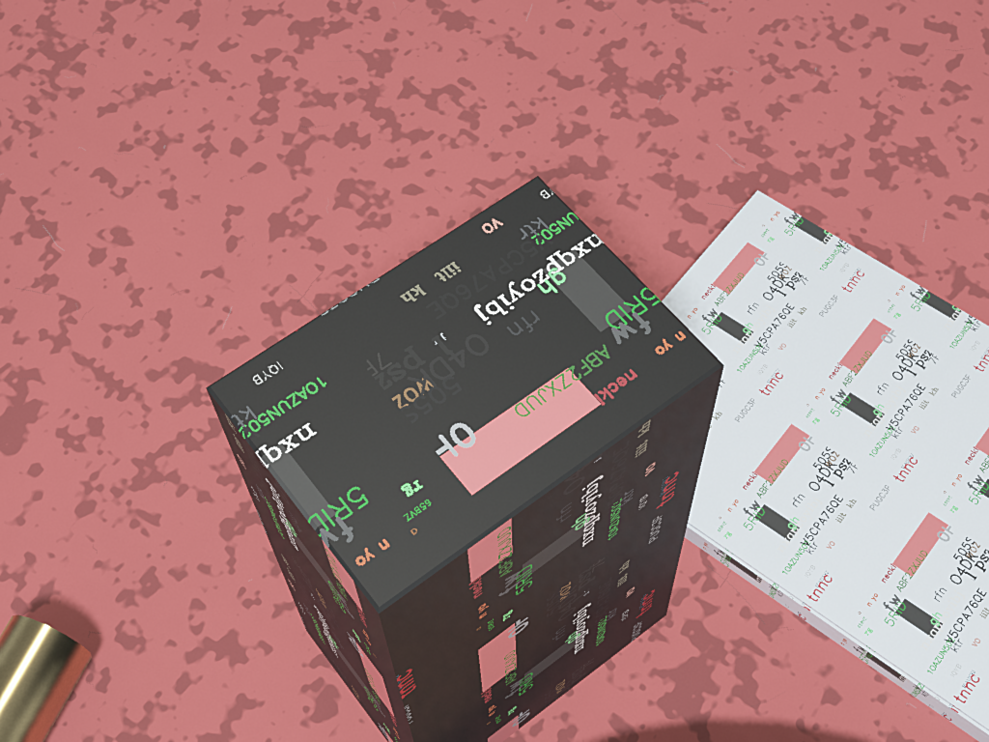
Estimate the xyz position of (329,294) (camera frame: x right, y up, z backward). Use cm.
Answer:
(-5.9, 2.7, -51.5)

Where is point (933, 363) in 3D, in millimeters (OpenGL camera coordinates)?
(147, 2, -484)

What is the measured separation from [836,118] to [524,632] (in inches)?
10.77

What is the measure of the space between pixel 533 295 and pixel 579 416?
0.03 meters

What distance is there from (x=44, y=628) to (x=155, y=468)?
0.239ft

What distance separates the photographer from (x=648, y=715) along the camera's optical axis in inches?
17.25

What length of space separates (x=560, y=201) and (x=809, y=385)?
177mm

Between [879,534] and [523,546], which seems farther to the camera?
[879,534]

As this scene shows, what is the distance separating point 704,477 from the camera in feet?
1.53

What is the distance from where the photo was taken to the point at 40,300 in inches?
20.35

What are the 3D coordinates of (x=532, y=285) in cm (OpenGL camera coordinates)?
(0.9, 1.9, -32.5)

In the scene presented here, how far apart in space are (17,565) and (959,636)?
29.7 centimetres

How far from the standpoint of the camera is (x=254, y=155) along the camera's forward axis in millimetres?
547

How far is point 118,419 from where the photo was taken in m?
0.49

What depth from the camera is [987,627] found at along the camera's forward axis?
439 mm

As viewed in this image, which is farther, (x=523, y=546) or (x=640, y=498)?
(x=640, y=498)

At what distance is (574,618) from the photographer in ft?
1.27

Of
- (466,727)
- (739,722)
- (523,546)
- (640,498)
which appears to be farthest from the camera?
(739,722)

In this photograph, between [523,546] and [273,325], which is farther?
[273,325]

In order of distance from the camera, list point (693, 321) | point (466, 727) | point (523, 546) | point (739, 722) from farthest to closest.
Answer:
point (693, 321), point (739, 722), point (466, 727), point (523, 546)

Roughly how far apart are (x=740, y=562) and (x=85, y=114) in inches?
11.93

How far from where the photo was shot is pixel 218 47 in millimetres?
573

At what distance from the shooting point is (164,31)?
578 millimetres
